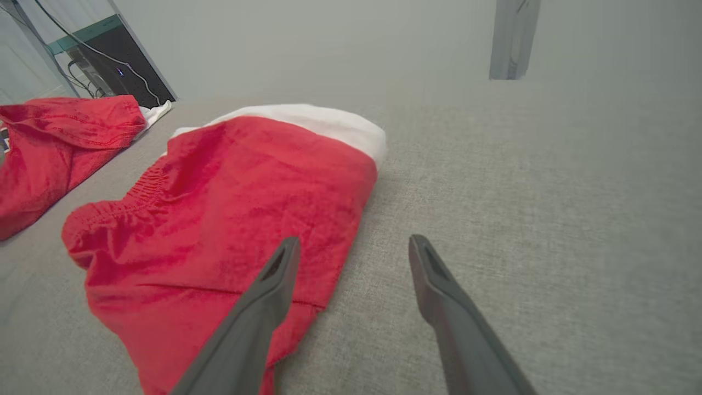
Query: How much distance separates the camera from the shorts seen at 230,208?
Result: 5.0 in
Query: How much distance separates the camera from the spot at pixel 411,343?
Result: 4.5 in
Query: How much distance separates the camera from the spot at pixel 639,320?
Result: 3.9 in
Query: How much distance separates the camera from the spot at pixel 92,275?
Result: 5.2 in
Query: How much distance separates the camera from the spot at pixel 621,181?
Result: 5.7 in
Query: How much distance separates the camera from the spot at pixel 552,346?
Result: 4.0 in
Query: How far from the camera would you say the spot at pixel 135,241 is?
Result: 5.8 in
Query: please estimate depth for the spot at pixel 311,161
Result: 5.4 in
